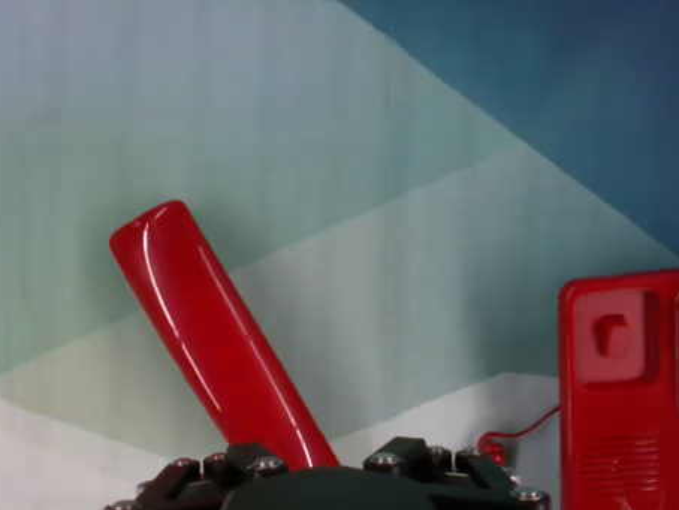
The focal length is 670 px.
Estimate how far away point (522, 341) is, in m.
0.408
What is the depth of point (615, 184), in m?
0.406
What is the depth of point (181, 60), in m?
0.388
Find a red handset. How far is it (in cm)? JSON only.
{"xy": [193, 305], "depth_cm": 36.8}
